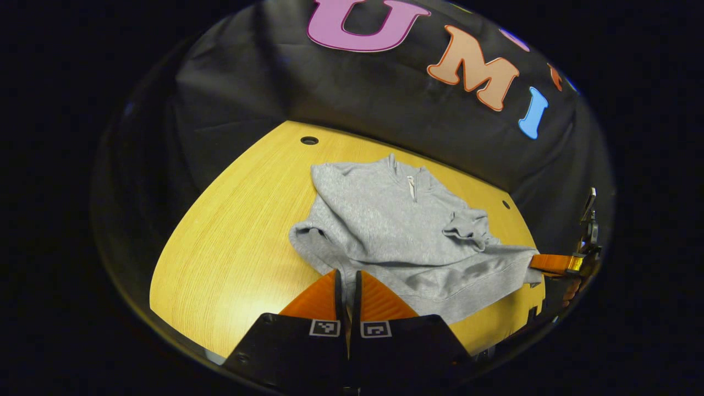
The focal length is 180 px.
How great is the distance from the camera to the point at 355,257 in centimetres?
24.3

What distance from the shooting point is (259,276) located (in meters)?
0.207

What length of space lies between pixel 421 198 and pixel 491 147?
0.429 meters

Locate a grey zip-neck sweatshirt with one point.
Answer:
(385, 220)

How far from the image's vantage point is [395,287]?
7.91 inches

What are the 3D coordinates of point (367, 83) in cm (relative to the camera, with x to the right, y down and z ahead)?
(4.3, -36.6, 38.1)

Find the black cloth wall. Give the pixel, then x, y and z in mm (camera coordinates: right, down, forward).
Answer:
[385, 94], at (94, -342, 404)

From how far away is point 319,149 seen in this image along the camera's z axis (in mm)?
473

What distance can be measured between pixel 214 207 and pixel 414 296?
378 mm

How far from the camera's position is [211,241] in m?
0.216

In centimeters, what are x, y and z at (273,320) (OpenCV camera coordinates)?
(-3.9, 6.7, 6.1)

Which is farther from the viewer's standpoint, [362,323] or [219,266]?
[219,266]

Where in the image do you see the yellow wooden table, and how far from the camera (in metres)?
(236,236), 0.239 metres

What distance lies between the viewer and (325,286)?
0.358 feet

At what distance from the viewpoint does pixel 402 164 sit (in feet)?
1.626

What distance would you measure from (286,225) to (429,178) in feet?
1.229

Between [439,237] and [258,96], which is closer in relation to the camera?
[439,237]

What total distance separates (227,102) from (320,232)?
1.765 ft

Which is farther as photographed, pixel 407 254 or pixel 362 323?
pixel 407 254

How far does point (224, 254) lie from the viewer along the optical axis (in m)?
0.210
